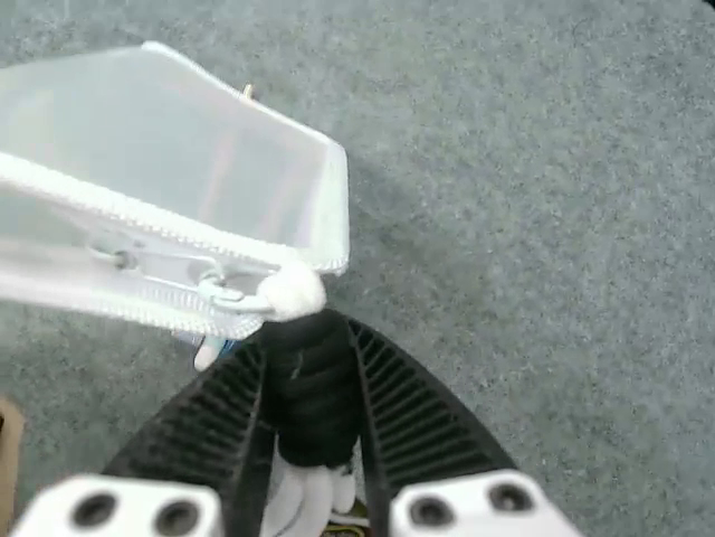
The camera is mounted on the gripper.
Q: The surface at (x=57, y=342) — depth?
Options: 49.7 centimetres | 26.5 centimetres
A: 26.5 centimetres
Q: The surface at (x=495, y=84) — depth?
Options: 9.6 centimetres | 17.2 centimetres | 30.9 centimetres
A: 30.9 centimetres
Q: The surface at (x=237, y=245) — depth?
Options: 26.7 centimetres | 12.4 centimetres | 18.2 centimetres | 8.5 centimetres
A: 12.4 centimetres
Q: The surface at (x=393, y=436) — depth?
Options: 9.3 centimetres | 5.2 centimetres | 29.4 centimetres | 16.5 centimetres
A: 9.3 centimetres
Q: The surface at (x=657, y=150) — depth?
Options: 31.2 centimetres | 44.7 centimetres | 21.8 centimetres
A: 31.2 centimetres
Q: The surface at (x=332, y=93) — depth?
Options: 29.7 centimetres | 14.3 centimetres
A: 29.7 centimetres
